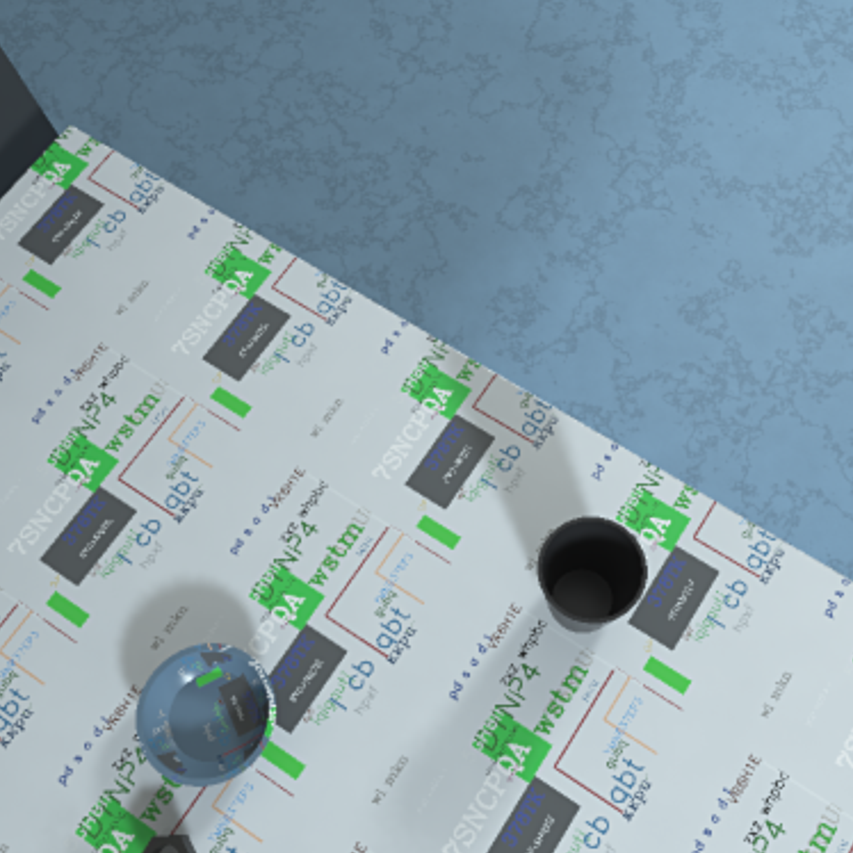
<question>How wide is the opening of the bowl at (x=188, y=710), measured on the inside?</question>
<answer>8.7 cm.</answer>
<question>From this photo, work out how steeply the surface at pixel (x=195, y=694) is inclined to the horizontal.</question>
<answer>1 degree.</answer>
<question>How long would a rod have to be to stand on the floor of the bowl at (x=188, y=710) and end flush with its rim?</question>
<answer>1.8 cm.</answer>
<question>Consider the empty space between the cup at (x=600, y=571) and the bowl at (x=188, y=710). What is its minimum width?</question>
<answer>19.6 cm.</answer>
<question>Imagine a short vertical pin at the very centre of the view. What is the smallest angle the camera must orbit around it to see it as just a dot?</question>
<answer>23 degrees.</answer>
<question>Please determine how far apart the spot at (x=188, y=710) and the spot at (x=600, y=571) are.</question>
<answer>30.7 cm.</answer>
